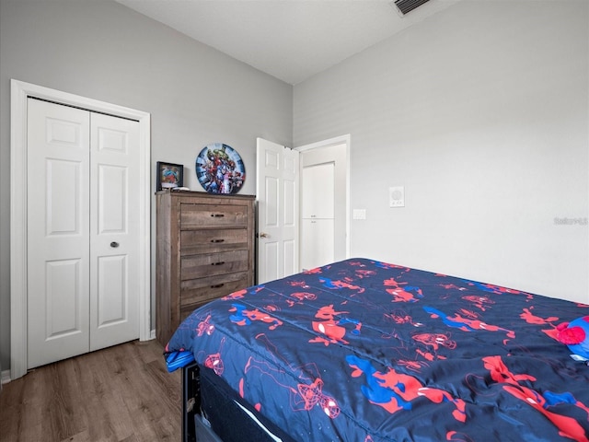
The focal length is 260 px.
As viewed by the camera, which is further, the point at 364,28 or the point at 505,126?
the point at 364,28

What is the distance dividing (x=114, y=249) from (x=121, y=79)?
4.86 feet

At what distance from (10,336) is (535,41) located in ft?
14.2

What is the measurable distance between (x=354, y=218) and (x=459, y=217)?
1066 mm

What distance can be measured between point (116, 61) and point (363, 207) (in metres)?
2.73

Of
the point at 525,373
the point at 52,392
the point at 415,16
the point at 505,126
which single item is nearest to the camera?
the point at 525,373

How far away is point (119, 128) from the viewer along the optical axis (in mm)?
2273

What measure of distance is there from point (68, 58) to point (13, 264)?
1.60 metres

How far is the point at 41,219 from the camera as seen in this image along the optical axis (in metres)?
1.93

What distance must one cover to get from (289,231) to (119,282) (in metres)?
1.94

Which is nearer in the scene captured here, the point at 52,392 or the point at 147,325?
the point at 52,392

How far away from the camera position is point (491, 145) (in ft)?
6.89

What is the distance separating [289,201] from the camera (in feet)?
11.5

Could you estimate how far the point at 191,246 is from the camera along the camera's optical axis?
2.28m

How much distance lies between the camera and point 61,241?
2.01m

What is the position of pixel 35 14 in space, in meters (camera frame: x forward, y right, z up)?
(1.88, -1.89, 1.51)

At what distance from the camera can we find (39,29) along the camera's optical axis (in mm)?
1899

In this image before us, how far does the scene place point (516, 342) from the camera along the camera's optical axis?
2.68ft

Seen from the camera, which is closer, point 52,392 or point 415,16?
point 52,392

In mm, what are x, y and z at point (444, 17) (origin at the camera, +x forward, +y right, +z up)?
(2342, 1363, 1847)

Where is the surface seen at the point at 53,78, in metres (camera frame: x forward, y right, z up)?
(1.95, -1.82, 1.07)

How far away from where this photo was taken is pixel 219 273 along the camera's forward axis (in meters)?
2.47

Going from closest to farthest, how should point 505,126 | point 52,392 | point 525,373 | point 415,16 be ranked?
point 525,373 < point 52,392 < point 505,126 < point 415,16
